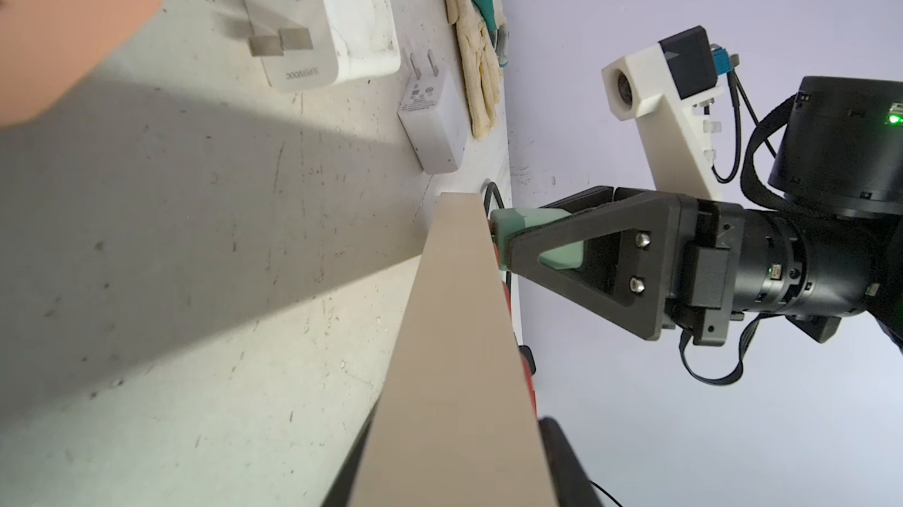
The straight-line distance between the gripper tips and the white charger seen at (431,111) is 17.1 centimeters.
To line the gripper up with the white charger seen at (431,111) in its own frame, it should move 2.0 centimeters left and 3.7 centimeters up.
